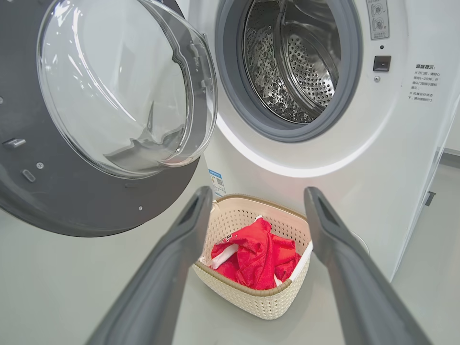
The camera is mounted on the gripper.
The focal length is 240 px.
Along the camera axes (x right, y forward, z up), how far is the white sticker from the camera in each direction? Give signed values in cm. (22.0, 28.2, 14.2)
